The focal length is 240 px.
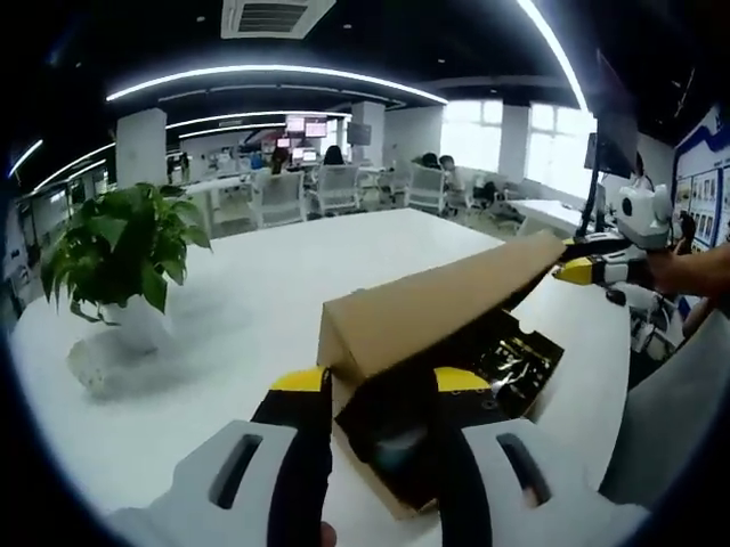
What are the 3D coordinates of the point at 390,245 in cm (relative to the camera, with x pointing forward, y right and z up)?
(80.2, 5.4, 6.6)

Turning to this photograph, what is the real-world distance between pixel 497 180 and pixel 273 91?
547.0 centimetres

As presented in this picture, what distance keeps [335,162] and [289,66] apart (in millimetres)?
2178

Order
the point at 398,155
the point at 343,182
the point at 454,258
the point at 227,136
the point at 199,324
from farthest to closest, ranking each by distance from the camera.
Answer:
1. the point at 398,155
2. the point at 227,136
3. the point at 343,182
4. the point at 454,258
5. the point at 199,324

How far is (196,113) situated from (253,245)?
612.6cm

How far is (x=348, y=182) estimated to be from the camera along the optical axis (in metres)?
2.797

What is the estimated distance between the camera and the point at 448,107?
16.838 feet

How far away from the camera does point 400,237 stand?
34.61 inches

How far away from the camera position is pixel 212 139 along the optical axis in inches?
184.17

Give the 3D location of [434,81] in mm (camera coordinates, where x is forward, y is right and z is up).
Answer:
(4384, 1408, 4350)

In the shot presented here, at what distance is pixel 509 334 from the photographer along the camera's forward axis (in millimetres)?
302

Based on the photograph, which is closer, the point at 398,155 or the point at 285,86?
the point at 285,86

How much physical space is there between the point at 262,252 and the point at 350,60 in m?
4.561

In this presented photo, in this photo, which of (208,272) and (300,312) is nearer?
(300,312)

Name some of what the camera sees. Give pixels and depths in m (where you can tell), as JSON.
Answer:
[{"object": "table", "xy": [262, 274], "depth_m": 0.586}, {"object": "lid", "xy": [428, 302]}, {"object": "shoe box", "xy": [502, 365], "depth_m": 0.265}]

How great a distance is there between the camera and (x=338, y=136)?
5938mm

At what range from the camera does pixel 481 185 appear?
13.909 ft

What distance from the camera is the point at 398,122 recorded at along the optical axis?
254.13 inches
